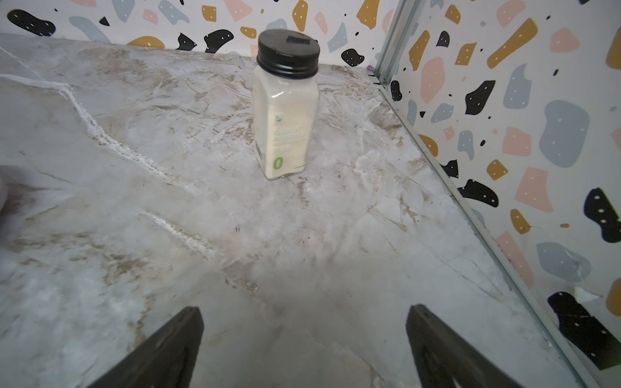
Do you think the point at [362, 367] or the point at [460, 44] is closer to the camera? The point at [362, 367].
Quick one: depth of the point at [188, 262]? 15.5 cm.
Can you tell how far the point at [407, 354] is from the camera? 14.3 cm.
